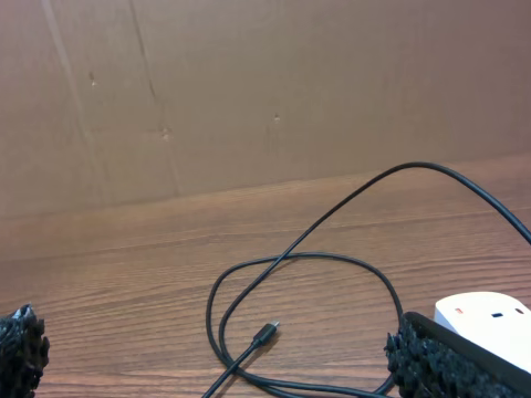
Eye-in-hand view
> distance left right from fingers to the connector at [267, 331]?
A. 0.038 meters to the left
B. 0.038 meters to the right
B
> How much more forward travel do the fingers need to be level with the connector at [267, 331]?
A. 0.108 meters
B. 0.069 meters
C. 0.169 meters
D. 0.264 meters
C
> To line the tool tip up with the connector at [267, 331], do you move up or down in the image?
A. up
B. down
B
